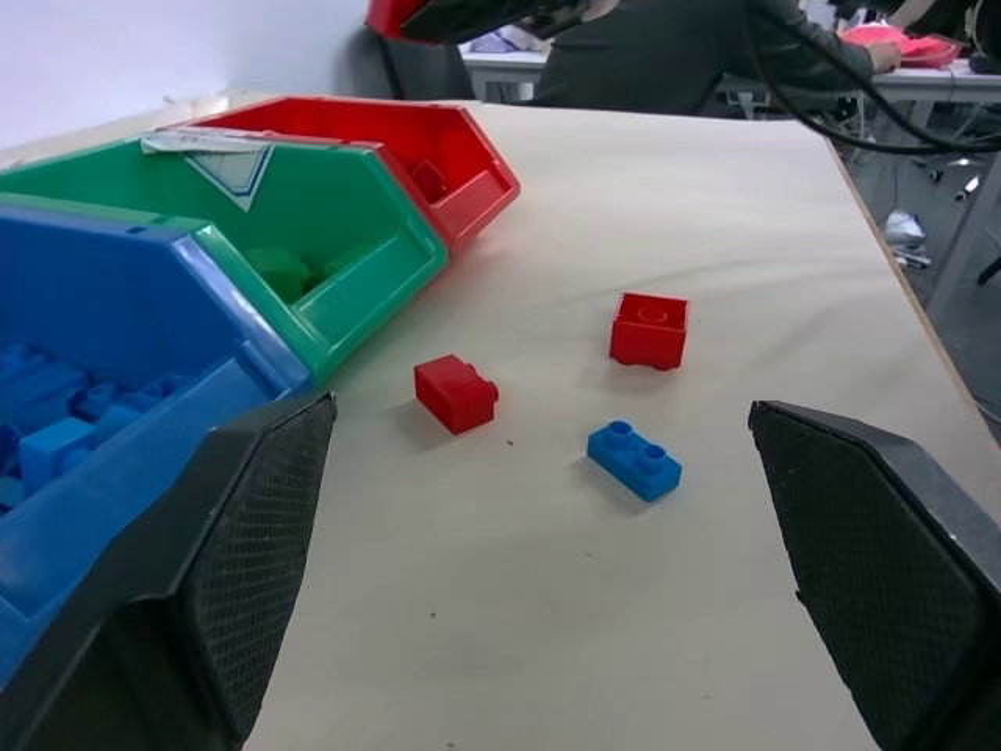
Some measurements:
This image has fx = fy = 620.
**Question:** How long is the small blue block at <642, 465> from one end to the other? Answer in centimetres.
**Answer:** Somewhere around 3.2 cm.

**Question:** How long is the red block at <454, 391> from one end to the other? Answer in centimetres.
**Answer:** Somewhere around 3.4 cm.

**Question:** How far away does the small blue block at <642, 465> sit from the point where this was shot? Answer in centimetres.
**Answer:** About 20.1 cm.

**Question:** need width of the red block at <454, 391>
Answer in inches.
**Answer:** Around 0.9 in across.

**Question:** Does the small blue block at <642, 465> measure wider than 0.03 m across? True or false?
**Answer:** False

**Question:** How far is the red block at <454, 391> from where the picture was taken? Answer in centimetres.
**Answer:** The camera is 23.1 cm from the red block at <454, 391>.

